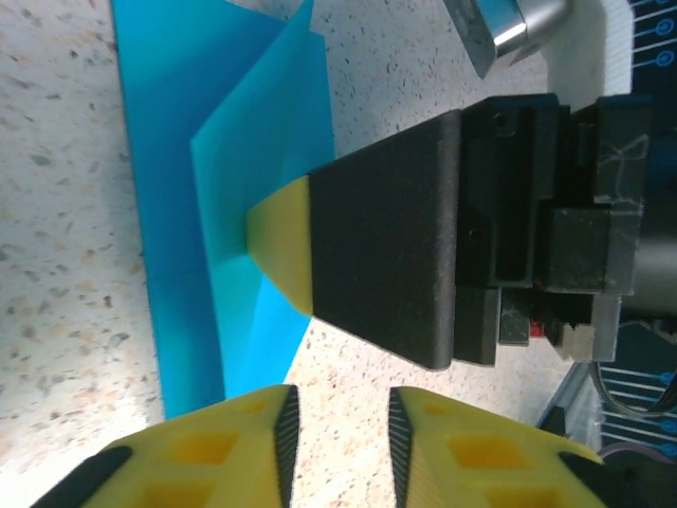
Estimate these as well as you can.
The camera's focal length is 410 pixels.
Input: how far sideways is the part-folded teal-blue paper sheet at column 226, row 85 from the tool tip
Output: Just about 4.4 cm left.
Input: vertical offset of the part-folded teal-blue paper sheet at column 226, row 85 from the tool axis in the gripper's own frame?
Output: You'd move 5.9 cm up.
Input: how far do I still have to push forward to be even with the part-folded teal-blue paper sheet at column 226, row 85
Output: 9.4 cm.
